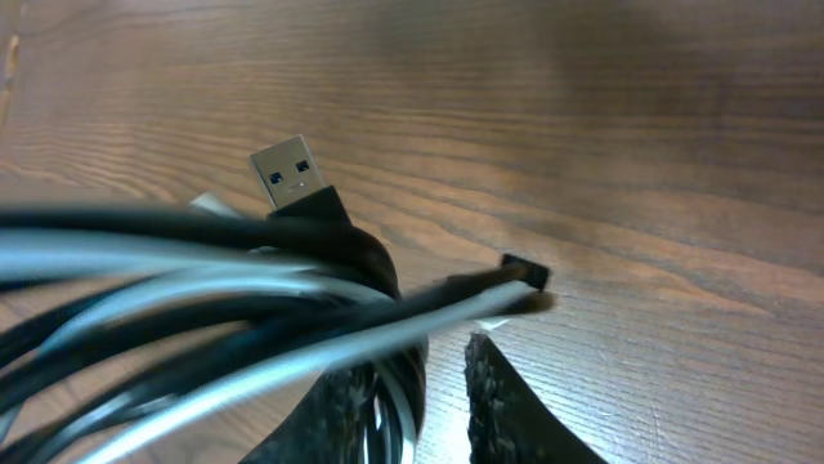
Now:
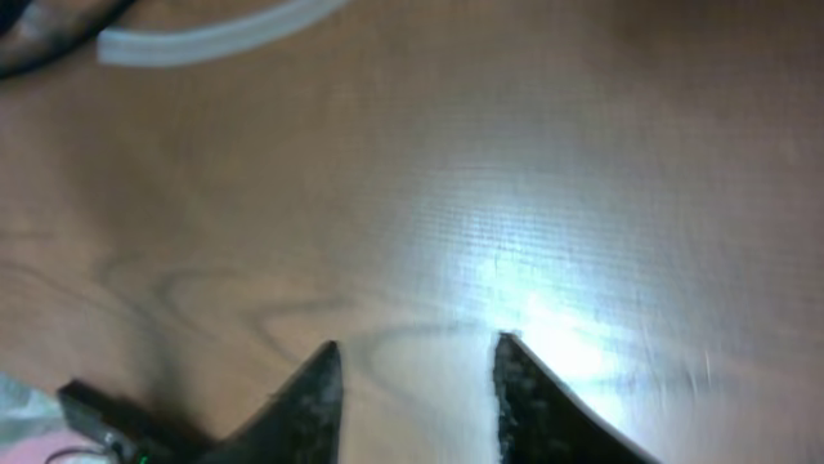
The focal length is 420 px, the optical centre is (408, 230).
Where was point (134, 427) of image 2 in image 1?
out of view
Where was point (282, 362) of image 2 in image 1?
out of view
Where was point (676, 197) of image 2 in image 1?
out of view
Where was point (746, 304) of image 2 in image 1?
out of view
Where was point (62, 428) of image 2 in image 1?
out of view
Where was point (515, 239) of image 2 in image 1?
out of view
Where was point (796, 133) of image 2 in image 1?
out of view
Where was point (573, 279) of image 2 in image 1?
out of view
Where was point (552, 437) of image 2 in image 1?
on the gripper
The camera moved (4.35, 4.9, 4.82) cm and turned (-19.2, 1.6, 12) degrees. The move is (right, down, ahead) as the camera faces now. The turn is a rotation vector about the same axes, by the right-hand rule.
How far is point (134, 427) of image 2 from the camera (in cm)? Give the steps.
Match in image 1: out of view, so can't triangulate
Depth by eye ≈ 44.2 cm
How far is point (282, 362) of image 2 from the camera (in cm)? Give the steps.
Match in image 1: out of view, so can't triangulate
Depth by eye ≈ 32.0 cm
